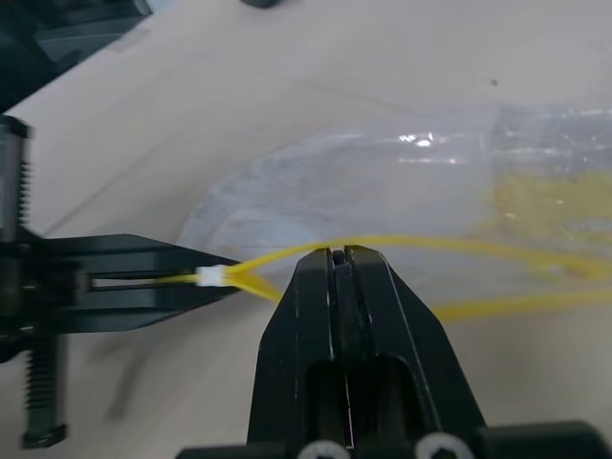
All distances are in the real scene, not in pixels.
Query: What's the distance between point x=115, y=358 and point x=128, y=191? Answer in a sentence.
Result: From point x=115, y=358 to point x=128, y=191 it is 14.2 cm.
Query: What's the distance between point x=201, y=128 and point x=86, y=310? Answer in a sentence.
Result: From point x=201, y=128 to point x=86, y=310 it is 21.0 cm.
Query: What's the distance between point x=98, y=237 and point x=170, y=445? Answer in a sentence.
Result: From point x=98, y=237 to point x=170, y=445 it is 9.5 cm.
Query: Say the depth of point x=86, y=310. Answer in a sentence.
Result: The camera is separated from point x=86, y=310 by 14.4 cm.
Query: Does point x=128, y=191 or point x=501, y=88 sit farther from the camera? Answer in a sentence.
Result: Of point x=128, y=191 and point x=501, y=88, the one sitting further away is point x=128, y=191.
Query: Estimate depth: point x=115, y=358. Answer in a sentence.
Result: From the lens, point x=115, y=358 is about 19.7 cm away.
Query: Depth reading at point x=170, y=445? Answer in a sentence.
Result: From the viewpoint of this photo, point x=170, y=445 is 16.2 cm away.
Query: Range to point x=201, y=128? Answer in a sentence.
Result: The z-distance from the camera to point x=201, y=128 is 31.9 cm.
